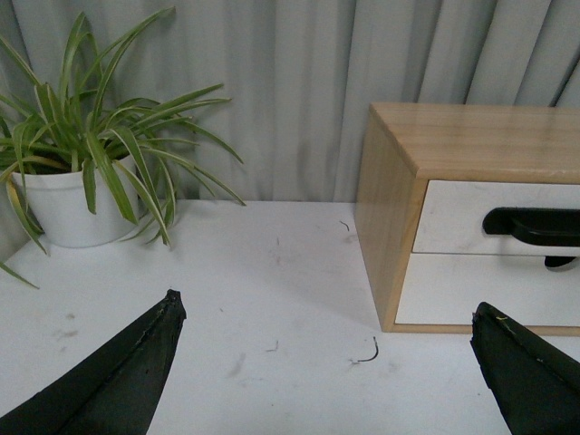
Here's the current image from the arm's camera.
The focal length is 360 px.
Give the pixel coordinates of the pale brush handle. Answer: This image doesn't seem to have a pale brush handle in it.
Give the pixel coordinates of a leafy plant. Answer: (101, 146)
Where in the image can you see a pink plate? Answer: I don't see a pink plate.
